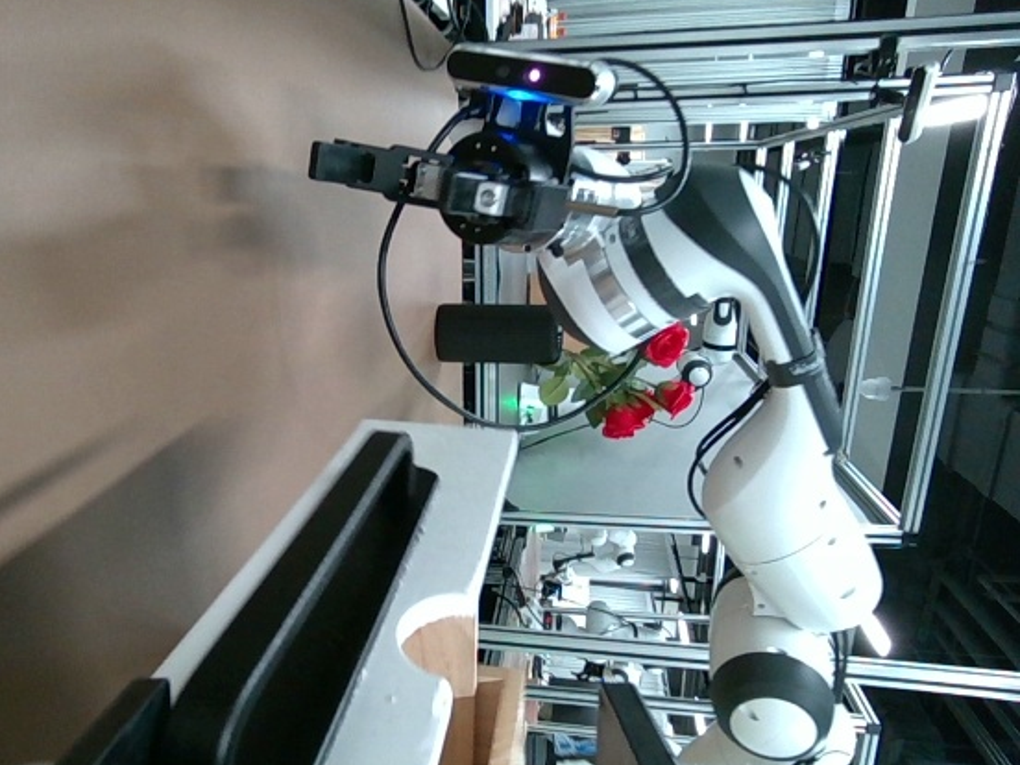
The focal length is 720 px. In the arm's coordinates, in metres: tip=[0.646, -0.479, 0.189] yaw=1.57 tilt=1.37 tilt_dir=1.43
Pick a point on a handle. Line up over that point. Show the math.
Handle: pixel (307, 658)
Spot straight below the gripper: (321, 687)
Gap right in the picture ≈ 0.005 m
Gap up in the picture ≈ 0.003 m
Picture right, in the arm's axes = (cos(yaw), sin(yaw)) = (cos(1.57), sin(1.57)) = (0.001, 1.000)
Picture up, in the arm's axes = (-sin(yaw), cos(yaw)) = (-1.000, 0.001)
Move = gap right · picture right + gap up · picture up = 0.005 · (0.001, 1.000) + 0.003 · (-1.000, 0.001) = (-0.003, 0.005) m
Goal = tip + move = (0.646, -0.479) + (-0.003, 0.005) = (0.643, -0.474) m
Length of the move = √((-0.003)² + 0.005²) = 0.006 m
Already lined up (within 0.02 m)? 0.006 < 0.02, so yes
